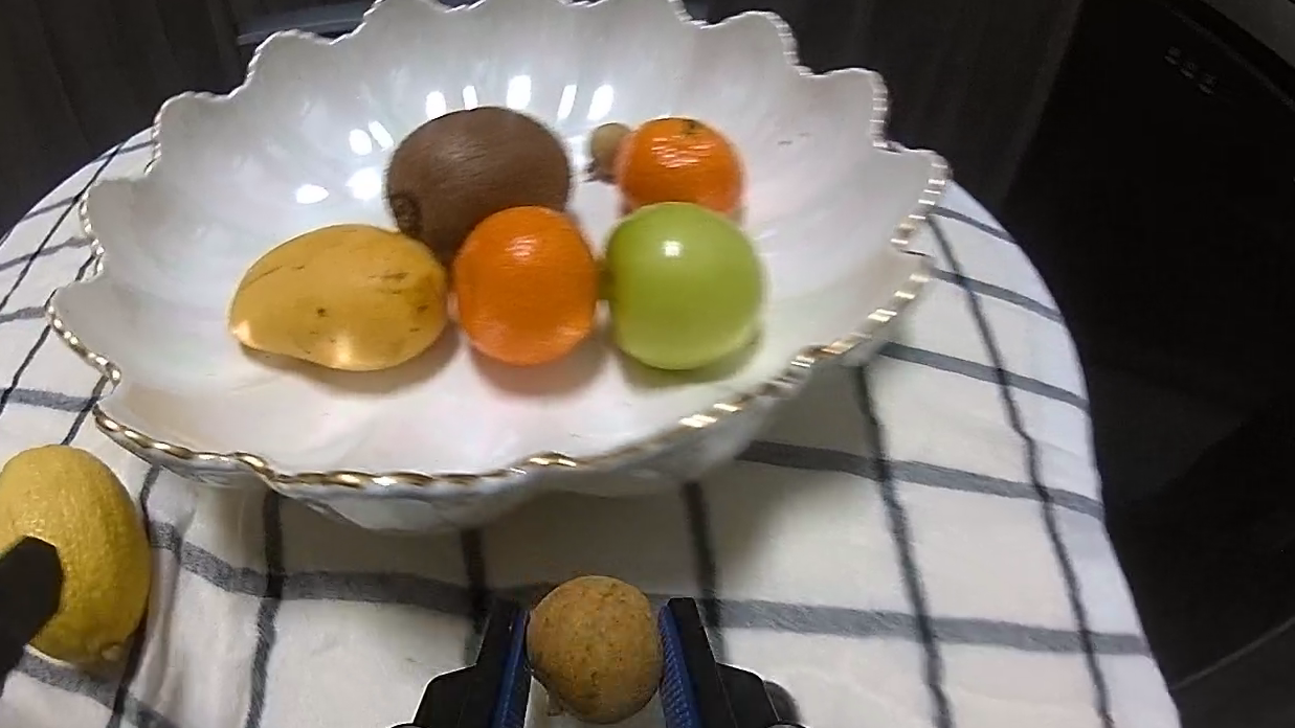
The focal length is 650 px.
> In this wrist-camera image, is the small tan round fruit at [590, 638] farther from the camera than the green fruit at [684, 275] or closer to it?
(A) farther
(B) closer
B
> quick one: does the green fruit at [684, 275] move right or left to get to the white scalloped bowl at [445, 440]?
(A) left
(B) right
A
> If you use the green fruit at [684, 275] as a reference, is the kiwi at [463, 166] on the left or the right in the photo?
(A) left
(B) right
A
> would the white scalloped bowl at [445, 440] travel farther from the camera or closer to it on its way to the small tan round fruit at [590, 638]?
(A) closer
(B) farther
A
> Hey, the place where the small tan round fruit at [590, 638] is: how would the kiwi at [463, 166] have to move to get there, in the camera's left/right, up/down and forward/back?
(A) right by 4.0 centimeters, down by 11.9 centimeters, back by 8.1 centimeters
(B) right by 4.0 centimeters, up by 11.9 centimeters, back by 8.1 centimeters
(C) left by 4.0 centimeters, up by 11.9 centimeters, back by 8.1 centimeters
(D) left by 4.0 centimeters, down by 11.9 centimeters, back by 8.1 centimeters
A
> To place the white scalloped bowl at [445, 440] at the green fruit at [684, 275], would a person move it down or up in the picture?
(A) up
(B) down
A
